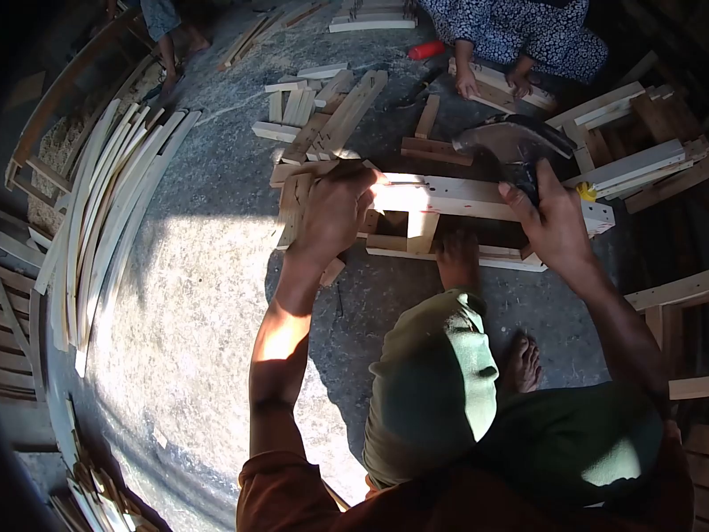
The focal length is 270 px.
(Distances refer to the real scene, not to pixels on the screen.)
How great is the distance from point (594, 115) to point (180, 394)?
1.568 meters

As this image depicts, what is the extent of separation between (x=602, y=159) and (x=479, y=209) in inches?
26.67

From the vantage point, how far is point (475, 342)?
0.186 metres

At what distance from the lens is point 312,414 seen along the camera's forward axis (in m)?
0.568

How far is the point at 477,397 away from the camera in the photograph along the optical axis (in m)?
0.153

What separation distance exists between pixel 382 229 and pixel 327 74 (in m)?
0.751

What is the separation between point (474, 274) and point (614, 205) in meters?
0.656

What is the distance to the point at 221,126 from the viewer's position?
0.946 m

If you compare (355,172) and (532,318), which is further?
(532,318)

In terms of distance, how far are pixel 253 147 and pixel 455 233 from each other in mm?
736

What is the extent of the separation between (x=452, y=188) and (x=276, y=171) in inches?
22.81

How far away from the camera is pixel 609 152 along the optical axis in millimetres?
529

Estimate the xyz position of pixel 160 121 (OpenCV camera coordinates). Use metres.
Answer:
(-1.092, -0.770, 1.044)

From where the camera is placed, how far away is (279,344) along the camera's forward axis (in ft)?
1.034

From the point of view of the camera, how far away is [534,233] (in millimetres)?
222

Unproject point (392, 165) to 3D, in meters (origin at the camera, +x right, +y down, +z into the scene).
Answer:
(0.101, -0.278, 0.712)

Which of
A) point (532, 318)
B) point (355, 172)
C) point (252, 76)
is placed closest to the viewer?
point (355, 172)

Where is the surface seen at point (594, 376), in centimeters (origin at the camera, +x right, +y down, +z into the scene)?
(61.1, 29.3, 45.6)

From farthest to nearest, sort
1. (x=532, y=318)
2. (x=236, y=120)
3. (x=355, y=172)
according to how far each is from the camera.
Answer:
1. (x=236, y=120)
2. (x=532, y=318)
3. (x=355, y=172)

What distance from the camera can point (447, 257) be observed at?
550mm

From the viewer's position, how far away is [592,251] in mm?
198

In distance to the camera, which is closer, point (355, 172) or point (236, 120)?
point (355, 172)

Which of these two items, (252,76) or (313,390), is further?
(252,76)
